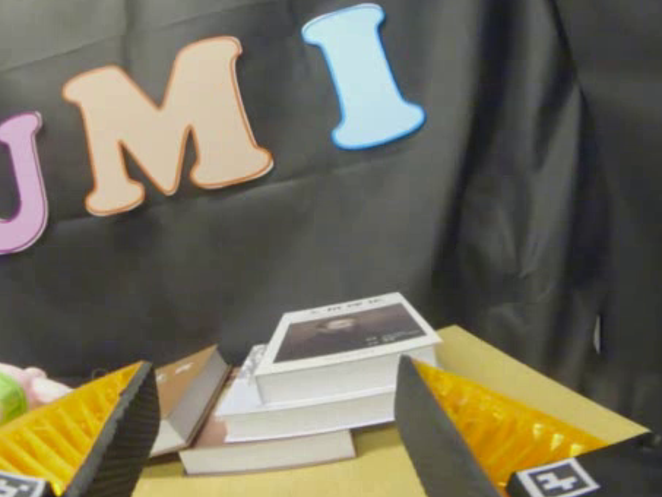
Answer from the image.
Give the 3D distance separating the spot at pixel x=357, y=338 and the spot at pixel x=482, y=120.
0.569 m
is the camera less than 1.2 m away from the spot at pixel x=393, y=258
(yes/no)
Yes
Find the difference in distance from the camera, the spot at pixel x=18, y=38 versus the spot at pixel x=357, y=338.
0.354 m
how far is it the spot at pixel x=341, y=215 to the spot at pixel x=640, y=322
0.670 m
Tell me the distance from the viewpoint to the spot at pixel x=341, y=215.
0.875 m
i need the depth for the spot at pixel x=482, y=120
0.832 m
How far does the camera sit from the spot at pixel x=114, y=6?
0.846 m
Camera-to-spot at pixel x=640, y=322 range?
0.824 m
